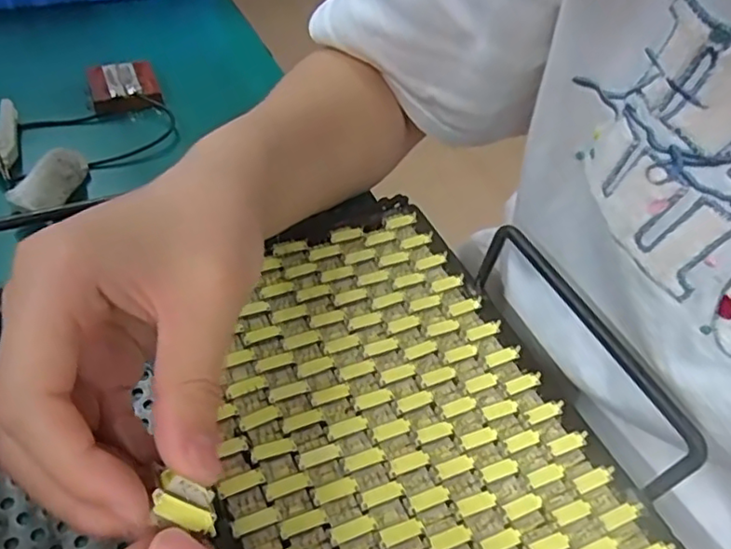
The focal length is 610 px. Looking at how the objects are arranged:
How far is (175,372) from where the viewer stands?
0.17 metres

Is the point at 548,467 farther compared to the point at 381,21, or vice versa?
the point at 381,21

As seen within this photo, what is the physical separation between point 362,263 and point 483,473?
126 millimetres

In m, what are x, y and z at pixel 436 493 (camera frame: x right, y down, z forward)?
(0.028, 0.090, 0.249)

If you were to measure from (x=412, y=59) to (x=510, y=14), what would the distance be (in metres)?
0.06

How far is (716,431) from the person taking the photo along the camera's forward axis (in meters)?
0.27

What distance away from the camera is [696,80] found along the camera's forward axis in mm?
235

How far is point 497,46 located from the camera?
0.987 ft

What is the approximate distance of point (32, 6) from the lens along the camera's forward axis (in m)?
0.52

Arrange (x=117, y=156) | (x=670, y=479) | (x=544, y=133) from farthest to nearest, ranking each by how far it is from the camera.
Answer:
1. (x=117, y=156)
2. (x=544, y=133)
3. (x=670, y=479)

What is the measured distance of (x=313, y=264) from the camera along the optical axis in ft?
1.07

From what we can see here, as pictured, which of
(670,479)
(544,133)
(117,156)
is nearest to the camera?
(670,479)

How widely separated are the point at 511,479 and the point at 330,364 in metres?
0.09

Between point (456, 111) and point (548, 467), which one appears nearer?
point (548, 467)

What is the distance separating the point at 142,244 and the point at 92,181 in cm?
23.3

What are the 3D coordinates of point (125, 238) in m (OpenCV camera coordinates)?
(-0.072, -0.011, 0.175)

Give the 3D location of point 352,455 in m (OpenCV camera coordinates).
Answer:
(-0.006, 0.077, 0.254)

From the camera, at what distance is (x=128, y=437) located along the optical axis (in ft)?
0.61

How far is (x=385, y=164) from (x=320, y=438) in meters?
0.19

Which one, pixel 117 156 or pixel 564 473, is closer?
pixel 564 473

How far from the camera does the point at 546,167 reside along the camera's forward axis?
0.33 metres

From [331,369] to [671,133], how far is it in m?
0.17

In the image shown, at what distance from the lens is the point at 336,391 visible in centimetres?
27.5
